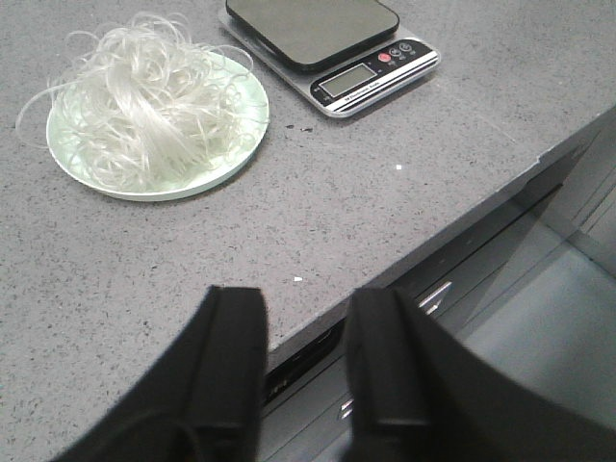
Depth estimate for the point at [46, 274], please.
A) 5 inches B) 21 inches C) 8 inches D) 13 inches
D
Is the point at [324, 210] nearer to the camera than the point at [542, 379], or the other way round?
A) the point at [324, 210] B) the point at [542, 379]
A
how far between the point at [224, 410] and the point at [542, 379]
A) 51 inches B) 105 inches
A
